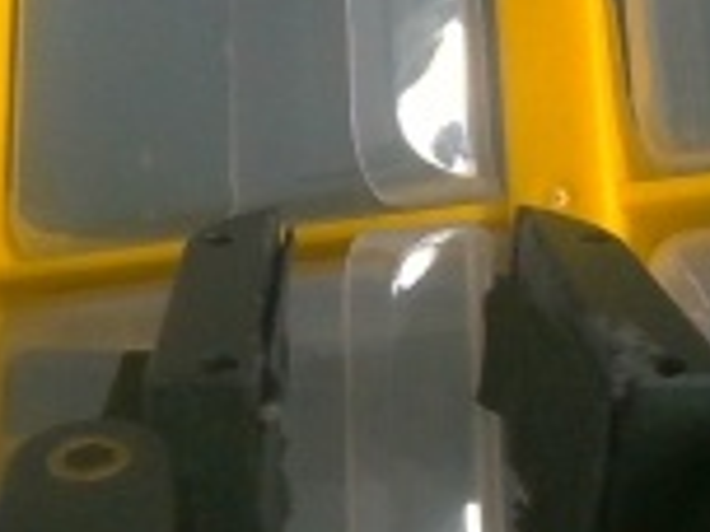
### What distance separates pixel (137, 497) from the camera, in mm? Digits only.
62

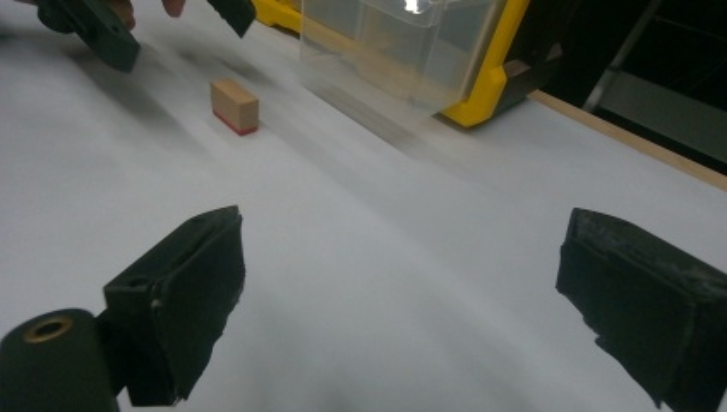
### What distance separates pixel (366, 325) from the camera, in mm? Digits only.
162

